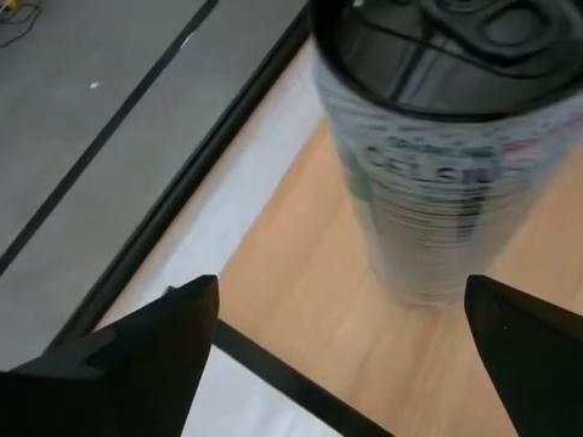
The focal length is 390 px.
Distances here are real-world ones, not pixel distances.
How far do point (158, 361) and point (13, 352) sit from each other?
1732 millimetres

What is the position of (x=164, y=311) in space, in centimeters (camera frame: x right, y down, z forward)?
(-2.6, 1.9, 8.0)

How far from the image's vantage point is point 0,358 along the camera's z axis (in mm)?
1433

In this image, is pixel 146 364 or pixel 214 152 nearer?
pixel 146 364

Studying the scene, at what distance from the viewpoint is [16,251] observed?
5.295ft

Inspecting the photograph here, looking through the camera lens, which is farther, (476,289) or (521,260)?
(521,260)

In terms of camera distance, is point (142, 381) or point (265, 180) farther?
point (265, 180)

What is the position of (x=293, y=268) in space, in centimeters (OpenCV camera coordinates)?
(0.1, 2.8, 21.7)

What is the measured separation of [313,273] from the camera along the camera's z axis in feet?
0.699

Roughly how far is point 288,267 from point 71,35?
2439 millimetres

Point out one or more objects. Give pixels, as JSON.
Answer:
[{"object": "can", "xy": [458, 145]}]

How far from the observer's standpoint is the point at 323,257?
21.5 cm

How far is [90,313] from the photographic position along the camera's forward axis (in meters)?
0.399

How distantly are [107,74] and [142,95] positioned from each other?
0.284 meters

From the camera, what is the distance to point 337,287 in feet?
0.679

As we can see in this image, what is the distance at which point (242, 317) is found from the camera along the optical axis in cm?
21.5

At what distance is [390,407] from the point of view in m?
0.178

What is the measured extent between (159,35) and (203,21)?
0.232 m
